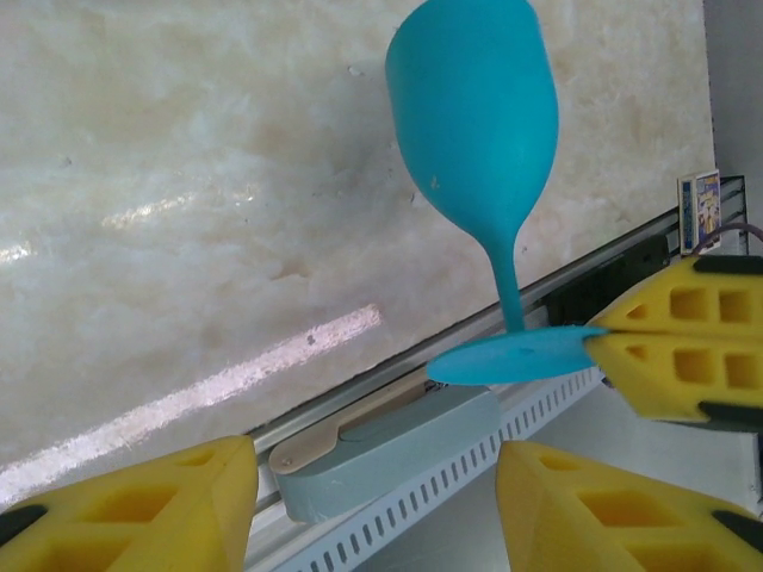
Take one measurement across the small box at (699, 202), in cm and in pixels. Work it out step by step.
Actual size ≈ 7.7 cm
Edge pixels: (698, 174), (701, 242)
Size in pixels = sqrt((701 - 698)^2 + (242 - 174)^2) = 68 px
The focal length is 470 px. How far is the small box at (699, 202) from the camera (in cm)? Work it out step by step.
Depth = focal length * actual size / size in pixels = 470 * 7.7 / 68 = 53.2 cm
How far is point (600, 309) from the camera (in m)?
0.460
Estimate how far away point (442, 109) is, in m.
0.200
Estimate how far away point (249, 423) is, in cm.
29.0
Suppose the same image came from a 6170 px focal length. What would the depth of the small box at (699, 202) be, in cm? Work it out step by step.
Depth = focal length * actual size / size in pixels = 6170 * 7.7 / 68 = 698.7 cm
